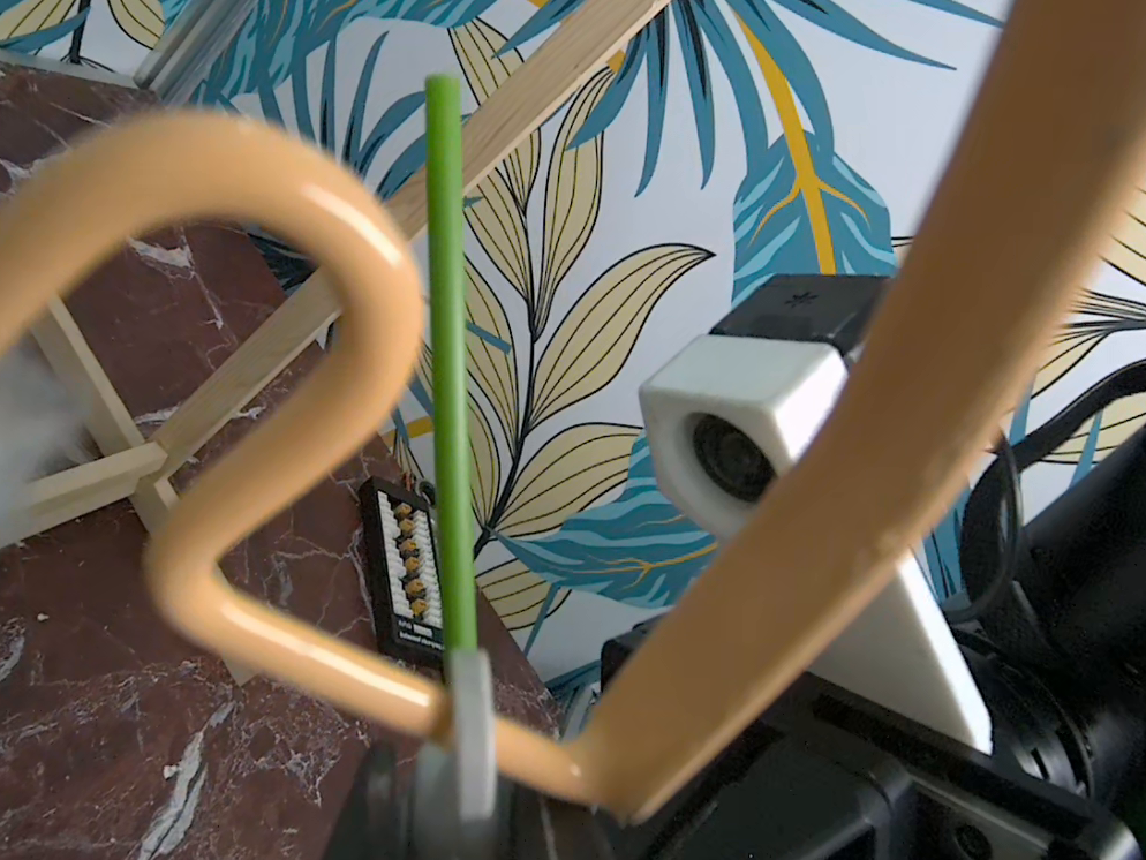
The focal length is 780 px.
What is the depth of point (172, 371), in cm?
58.6
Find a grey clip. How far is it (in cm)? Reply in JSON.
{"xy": [458, 819], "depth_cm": 8.1}
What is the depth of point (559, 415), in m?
0.731
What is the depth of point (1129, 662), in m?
0.173
